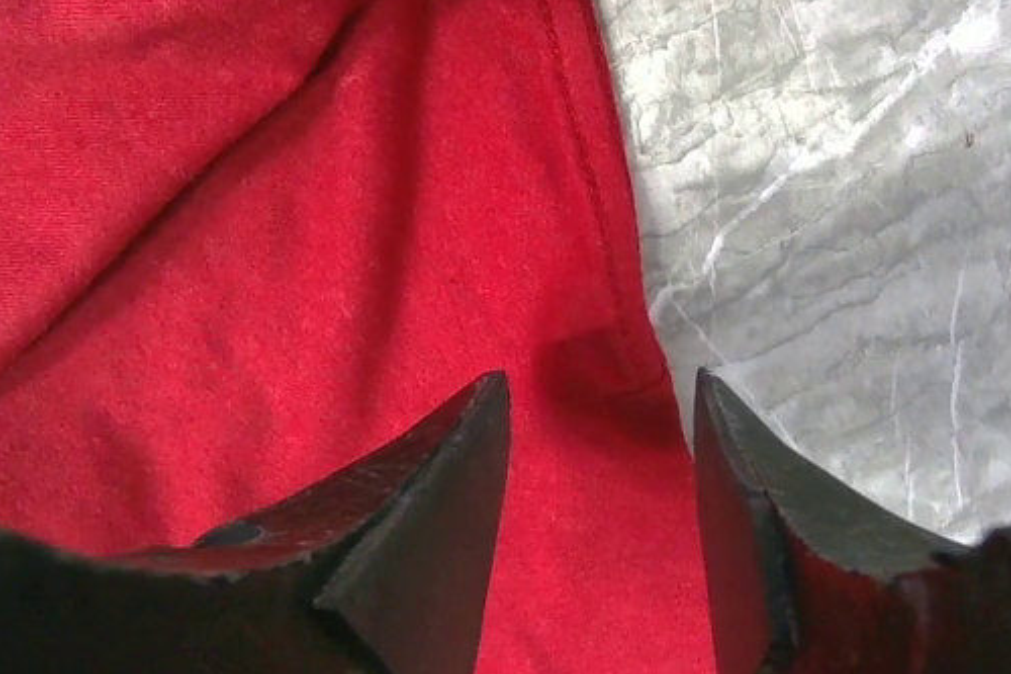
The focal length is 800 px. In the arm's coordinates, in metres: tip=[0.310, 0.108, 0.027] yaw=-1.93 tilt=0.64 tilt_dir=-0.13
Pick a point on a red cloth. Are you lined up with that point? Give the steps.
Red cloth: at (298, 179)
Spot straight below the gripper: (613, 370)
Offset right in the picture ~ -0.062 m
Offset up in the picture ~ 0.039 m
Picture right, in the arm's axes = (cos(yaw), sin(yaw)) = (cos(-1.93), sin(-1.93)) = (-0.352, -0.936)
Picture up, in the arm's axes = (-sin(yaw), cos(yaw)) = (0.936, -0.352)
Move = offset right * picture right + offset up * picture up = -0.062 * (-0.352, -0.936) + 0.039 * (0.936, -0.352) = (0.058, 0.044) m
Goal = tip + move = (0.310, 0.108) + (0.058, 0.044) = (0.368, 0.152) m
Distance to move = sqrt(0.058**2 + 0.044**2) = 0.073 m
Lined up (within 0.02 m)? 0.073 >= 0.02, so no
